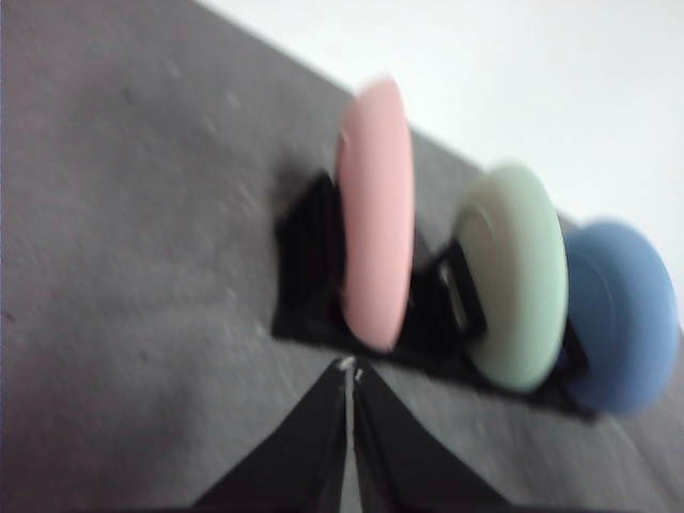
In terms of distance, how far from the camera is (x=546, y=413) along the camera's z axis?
1.688 feet

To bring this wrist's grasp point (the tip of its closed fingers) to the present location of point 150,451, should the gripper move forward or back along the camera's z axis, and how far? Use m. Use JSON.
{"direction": "forward", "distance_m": 0.143}

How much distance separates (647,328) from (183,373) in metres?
0.369

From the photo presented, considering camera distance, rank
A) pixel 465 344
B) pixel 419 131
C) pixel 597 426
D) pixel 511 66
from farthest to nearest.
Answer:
pixel 419 131, pixel 511 66, pixel 597 426, pixel 465 344

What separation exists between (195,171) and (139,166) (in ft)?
0.156

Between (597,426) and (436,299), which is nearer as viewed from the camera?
(436,299)

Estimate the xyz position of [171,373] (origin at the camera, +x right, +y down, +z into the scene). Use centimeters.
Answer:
(-11.0, 7.1, 29.9)

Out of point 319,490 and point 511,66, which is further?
point 511,66

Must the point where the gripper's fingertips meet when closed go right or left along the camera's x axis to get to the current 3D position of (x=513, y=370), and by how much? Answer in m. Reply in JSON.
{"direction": "right", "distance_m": 0.121}

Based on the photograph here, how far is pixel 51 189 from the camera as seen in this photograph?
12.87 inches

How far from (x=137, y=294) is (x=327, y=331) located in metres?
0.137

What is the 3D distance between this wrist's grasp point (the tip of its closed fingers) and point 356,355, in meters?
0.280

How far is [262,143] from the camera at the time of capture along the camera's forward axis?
509 millimetres

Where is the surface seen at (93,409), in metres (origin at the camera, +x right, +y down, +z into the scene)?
(-0.137, 0.082, 0.261)

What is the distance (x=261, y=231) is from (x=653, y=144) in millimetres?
724

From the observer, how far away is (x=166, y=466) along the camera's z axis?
26.6cm

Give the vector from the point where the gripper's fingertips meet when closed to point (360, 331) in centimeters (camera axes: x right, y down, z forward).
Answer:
(0.6, 1.9, 19.5)

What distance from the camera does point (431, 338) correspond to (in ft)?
1.471

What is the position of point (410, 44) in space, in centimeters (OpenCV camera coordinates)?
(9.0, -31.8, 72.6)

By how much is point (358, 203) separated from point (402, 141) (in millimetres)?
43

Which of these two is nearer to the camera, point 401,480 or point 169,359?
point 401,480

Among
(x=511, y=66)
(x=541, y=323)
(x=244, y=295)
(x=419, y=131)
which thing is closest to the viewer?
(x=541, y=323)

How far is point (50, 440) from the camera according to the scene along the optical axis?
24.1cm

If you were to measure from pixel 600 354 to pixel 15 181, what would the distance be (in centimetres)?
48.6

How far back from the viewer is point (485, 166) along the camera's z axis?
0.870 metres

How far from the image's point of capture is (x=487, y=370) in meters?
0.393

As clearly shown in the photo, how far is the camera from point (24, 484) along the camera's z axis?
224mm
